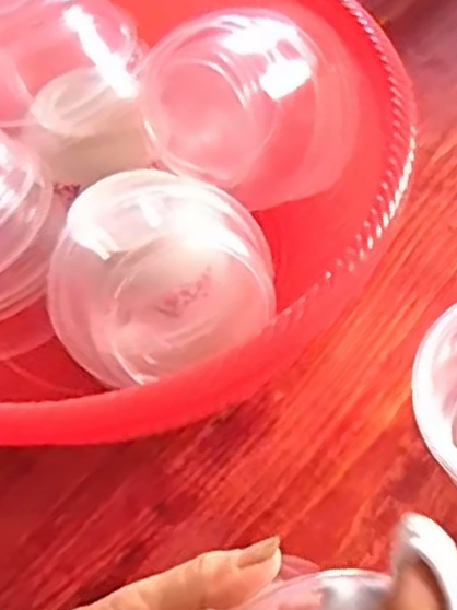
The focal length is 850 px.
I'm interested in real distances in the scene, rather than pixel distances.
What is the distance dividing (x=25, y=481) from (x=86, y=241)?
139 millimetres

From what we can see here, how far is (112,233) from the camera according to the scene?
0.448 m

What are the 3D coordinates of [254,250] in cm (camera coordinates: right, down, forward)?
(1.5, -2.9, 46.0)

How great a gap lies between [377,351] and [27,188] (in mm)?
216

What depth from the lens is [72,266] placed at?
1.459 feet

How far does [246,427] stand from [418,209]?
19.1 cm

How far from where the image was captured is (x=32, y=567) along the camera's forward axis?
459 mm

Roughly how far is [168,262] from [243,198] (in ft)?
0.275

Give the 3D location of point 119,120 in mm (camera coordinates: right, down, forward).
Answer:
(-62, -108, 514)

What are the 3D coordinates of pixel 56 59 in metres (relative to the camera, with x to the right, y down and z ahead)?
(-0.103, -0.150, 0.540)

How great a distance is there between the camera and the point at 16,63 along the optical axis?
0.533m

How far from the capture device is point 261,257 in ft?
1.514

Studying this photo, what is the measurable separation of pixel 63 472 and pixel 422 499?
0.196 m

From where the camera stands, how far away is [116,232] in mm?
448

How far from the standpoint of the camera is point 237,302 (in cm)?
45.6

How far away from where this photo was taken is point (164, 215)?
1.469ft

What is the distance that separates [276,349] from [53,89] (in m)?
0.260

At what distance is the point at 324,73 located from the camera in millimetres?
511
